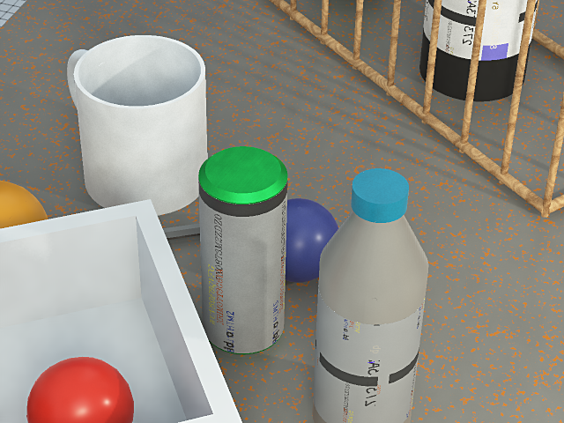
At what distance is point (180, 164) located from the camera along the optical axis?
3.075ft

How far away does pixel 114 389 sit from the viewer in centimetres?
75.3

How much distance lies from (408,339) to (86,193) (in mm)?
328

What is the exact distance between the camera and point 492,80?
3.478 ft

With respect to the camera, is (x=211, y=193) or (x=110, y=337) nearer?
(x=211, y=193)

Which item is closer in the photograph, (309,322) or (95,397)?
(95,397)

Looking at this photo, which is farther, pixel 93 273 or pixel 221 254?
pixel 93 273

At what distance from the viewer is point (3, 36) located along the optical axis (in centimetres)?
113.4

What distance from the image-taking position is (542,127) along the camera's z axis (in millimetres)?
1047

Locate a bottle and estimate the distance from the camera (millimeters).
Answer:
(370, 307), 715 millimeters

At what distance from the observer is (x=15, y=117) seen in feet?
3.428

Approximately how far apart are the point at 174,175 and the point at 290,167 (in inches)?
4.06

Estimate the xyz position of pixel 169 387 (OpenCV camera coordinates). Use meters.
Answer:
(-0.070, 0.110, 0.826)

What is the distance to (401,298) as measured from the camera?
2.344 feet

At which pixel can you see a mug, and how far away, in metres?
(144,135), 0.908 metres

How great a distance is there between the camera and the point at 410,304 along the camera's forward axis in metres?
0.722

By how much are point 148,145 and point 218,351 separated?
15.7 centimetres

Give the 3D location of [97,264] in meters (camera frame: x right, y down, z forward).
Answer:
(-0.119, 0.034, 0.856)

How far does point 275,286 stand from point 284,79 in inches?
12.26
